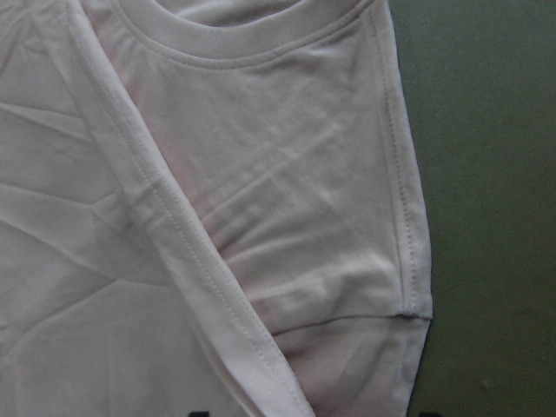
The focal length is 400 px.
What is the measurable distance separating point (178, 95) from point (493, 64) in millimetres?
135

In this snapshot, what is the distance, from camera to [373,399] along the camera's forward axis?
0.147 metres

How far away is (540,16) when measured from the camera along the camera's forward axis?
0.154 m

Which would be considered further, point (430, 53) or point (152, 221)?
point (152, 221)

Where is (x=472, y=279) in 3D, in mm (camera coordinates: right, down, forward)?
(70, 26, 146)

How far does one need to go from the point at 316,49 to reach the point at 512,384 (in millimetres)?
149

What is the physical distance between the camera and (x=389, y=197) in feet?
0.515

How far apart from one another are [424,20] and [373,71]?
30 millimetres

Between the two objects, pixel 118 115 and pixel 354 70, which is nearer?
pixel 354 70

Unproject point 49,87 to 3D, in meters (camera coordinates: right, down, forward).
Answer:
(-0.122, -0.064, 0.213)

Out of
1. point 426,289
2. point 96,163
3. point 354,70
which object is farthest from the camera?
point 96,163

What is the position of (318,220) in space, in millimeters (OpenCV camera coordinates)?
(16, 5, 163)

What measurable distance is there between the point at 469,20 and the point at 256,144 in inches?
3.93

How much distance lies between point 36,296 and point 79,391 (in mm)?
50

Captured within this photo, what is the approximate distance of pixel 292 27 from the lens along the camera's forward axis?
18.0 centimetres

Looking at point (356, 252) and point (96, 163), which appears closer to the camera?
point (356, 252)

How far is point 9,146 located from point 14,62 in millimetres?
49

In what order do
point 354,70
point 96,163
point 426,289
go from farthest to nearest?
1. point 96,163
2. point 354,70
3. point 426,289

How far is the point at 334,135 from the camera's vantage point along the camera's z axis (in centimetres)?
16.7

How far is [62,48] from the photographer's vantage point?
21.4 centimetres

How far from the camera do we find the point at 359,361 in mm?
151

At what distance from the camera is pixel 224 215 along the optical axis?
17.5 cm

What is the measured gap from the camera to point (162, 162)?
18.6cm
